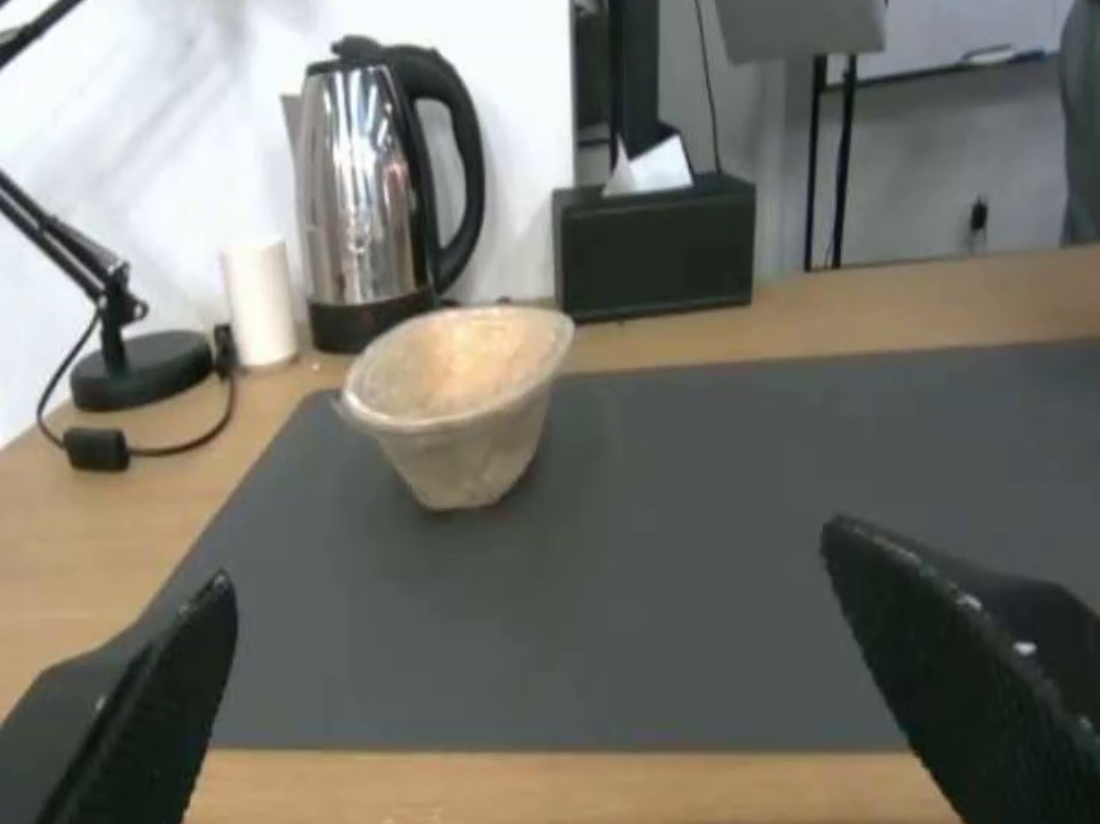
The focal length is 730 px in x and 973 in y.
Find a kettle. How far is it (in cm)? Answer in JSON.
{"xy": [377, 262], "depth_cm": 75.6}
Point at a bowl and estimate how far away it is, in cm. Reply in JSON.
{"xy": [467, 446], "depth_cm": 41.4}
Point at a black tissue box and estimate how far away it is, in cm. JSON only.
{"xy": [667, 252], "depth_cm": 75.8}
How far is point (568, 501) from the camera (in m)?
0.464
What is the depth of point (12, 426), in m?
1.008
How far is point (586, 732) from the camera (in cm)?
30.0
